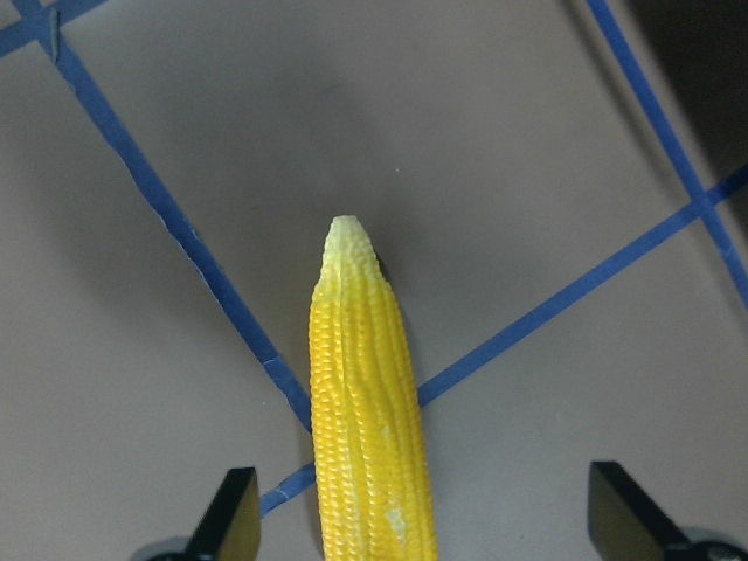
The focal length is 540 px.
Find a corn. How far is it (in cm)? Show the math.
Position in the image: (369, 450)
Endpoints: (311, 396), (413, 385)
Apparent span = √((413 - 311)² + (396 - 385)²) = 103 px
Real span ≈ 4.5 cm
Distance from the camera = focal length · real span / apparent span = 540 · 4.5 / 103 = 23.6 cm
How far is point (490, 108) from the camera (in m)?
0.27
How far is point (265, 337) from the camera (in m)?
0.26
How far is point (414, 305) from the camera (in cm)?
27.1
